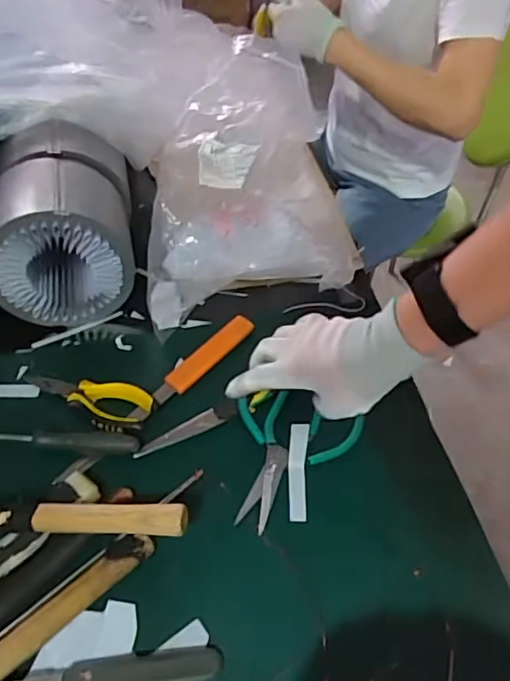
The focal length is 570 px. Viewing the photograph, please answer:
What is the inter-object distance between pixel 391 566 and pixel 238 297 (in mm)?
373

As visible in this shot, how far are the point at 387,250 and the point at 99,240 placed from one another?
2.518 feet

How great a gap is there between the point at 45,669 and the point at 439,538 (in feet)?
1.18

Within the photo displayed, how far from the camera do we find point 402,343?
0.45m

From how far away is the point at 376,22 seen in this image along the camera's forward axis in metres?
1.10

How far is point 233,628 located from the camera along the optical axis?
0.47 meters

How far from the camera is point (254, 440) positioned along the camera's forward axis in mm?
576

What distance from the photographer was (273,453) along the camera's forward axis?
0.56m

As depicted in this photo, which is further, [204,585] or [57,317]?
[57,317]

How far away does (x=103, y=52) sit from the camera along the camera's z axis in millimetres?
753

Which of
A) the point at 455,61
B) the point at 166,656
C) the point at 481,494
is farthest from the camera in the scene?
the point at 481,494

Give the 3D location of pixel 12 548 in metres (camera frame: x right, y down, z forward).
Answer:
(-0.208, 0.179, 0.482)

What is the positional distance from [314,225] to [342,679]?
486 millimetres

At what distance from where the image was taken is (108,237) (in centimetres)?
62.5

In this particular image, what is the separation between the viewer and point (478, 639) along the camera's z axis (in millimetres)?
458

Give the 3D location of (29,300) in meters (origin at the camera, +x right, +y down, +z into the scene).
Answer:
(-0.256, -0.044, 0.655)

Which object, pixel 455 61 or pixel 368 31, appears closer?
pixel 455 61

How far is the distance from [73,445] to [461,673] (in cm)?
40.2

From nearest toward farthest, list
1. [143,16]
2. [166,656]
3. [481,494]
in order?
[166,656], [143,16], [481,494]

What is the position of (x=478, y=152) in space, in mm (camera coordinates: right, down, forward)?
(517, -433, 1331)

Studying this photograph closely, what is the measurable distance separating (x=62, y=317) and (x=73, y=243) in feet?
0.36

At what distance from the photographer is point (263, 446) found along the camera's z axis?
0.57m

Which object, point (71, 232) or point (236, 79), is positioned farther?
point (236, 79)
